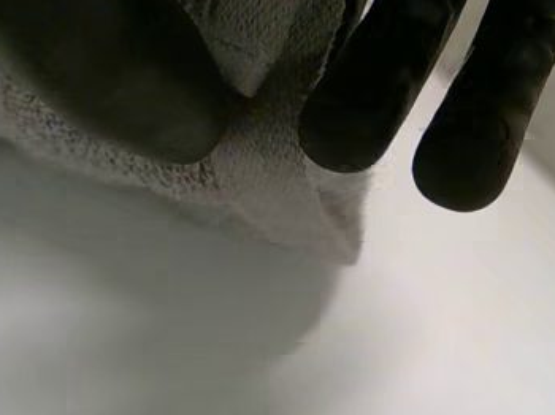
From this vantage point, how far off is the spot at (129, 322)? 0.208 m
From this vantage point, how far off is the spot at (459, 266)? 0.366 m
From this vantage point, how far off is the spot at (54, 390)? 0.175 m
